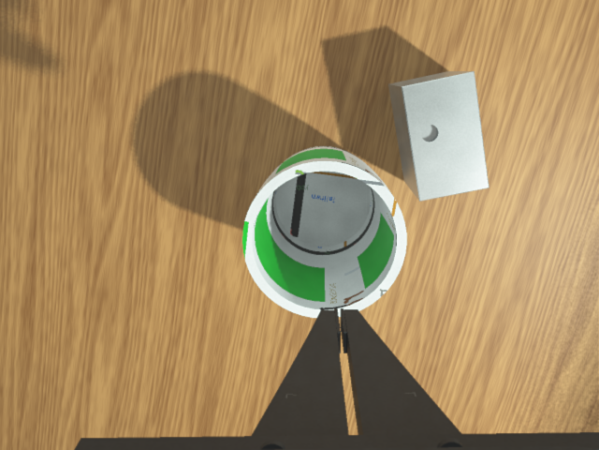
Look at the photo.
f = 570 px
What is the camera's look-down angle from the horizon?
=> 75 degrees.
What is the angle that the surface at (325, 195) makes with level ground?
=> 0 degrees.
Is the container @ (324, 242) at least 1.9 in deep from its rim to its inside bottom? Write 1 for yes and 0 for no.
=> 1
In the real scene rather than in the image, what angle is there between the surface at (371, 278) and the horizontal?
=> 89 degrees.
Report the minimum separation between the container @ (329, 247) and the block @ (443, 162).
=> 0.6 in.
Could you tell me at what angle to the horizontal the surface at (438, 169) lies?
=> 0 degrees.
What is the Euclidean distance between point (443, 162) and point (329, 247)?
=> 3.9 in.
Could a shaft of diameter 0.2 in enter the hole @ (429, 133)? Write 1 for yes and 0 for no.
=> 1
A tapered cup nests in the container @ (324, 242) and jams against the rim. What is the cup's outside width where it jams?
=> 2.8 in.
